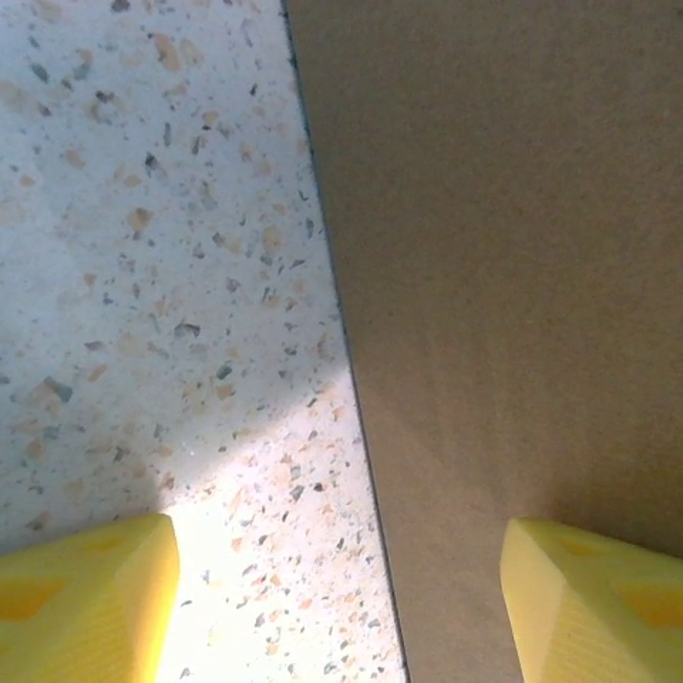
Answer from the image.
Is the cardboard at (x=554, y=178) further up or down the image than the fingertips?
The cardboard at (x=554, y=178) is further up in the image.
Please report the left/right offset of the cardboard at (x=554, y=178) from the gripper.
The side offset from the fingertips to the cardboard works out to 2.8 centimeters right.
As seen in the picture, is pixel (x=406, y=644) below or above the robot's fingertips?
In the picture, pixel (x=406, y=644) is below the robot's fingertips.
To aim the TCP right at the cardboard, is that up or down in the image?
The gripper, to aim squarely at the cardboard, must move in the image up.
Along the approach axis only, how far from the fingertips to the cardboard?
The fingertips would draw level with the cardboard after a forward move of 0.7 centimeters.
